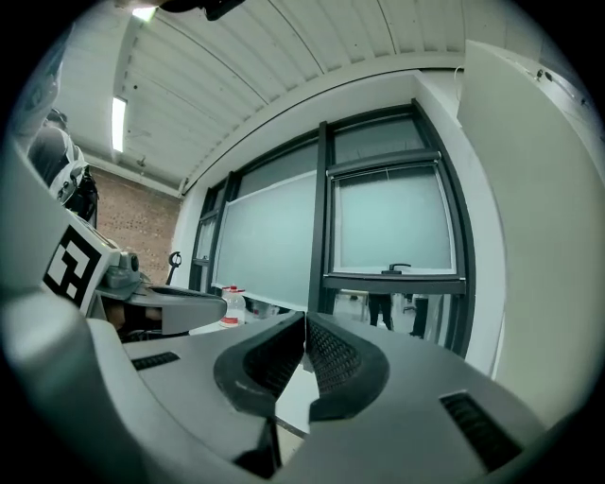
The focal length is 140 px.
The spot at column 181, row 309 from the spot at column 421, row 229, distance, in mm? ~1045 millimeters
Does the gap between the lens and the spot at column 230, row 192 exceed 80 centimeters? yes
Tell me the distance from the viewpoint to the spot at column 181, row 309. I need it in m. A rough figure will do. ~0.10 meters
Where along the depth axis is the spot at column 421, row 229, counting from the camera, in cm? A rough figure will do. ~73 centimeters
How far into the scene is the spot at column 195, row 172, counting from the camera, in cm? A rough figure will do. ~232 centimeters
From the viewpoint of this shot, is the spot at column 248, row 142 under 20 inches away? no
